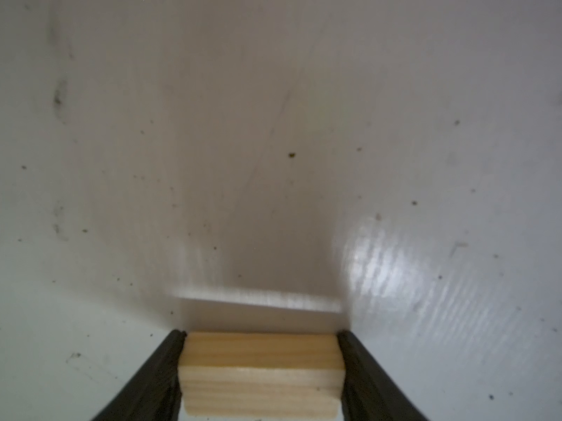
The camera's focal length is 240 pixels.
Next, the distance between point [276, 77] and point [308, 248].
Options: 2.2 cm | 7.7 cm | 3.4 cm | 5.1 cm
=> 5.1 cm
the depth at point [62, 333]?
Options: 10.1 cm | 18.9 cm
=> 10.1 cm
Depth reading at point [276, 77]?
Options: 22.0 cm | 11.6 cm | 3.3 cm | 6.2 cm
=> 6.2 cm
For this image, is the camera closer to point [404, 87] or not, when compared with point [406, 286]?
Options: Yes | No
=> Yes
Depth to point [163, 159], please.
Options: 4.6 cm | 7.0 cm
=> 7.0 cm
